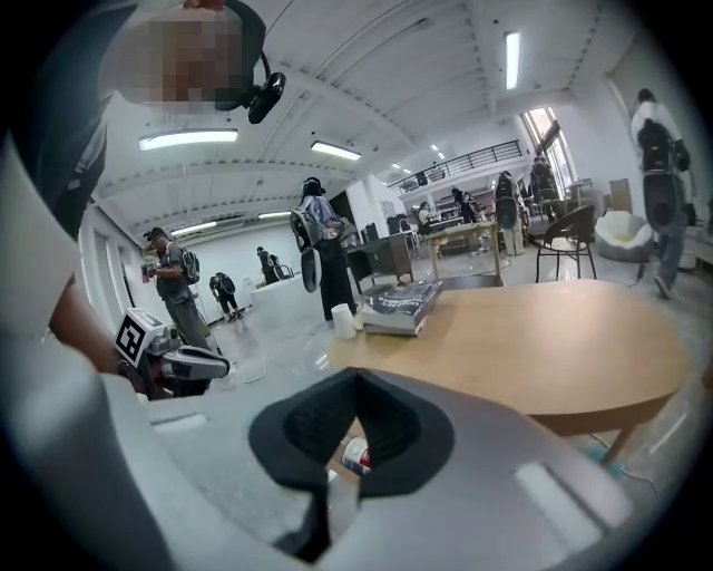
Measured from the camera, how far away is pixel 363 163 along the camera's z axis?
12.738ft

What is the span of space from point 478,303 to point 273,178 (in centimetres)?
443.7

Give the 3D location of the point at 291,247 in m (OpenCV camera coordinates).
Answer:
(-2.052, -1.206, 4.952)

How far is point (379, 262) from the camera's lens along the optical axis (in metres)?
2.45

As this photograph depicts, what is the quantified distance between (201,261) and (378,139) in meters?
5.47

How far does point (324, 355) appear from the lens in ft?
4.33

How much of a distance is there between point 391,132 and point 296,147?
5.938 feet

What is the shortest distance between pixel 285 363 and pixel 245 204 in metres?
4.41

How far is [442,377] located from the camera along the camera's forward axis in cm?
27.4

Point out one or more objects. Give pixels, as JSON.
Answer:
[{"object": "bottle", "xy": [354, 455]}]

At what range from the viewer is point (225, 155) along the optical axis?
1910 mm

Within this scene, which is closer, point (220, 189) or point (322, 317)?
point (322, 317)

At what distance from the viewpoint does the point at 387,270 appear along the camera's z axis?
237.2 centimetres

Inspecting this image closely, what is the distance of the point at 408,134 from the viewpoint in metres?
2.88

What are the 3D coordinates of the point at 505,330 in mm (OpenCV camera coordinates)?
(347, 105, 314)

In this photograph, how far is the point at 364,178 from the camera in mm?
4101

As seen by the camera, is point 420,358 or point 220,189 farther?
point 220,189
